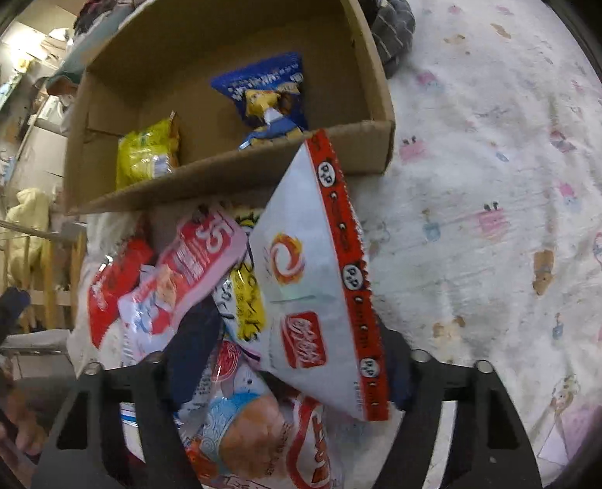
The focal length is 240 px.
The camera is separated from the white bag at column 309, row 285 by 7.2cm.
The camera is separated from the spot at column 446, row 373 by 6.5cm.
The camera is separated from the spot at column 430, row 312 by 11.5cm.
The camera is separated from the spot at column 206, row 326 by 9.0cm.
The camera is separated from the spot at column 381, row 248 by 13.5cm.
The camera is separated from the spot at column 436, row 333 by 11.1cm.
Measured from the camera, the spot at column 196, row 61 is 19.6cm away.
The scene depth at the spot at column 400, row 418 is 10.6cm.
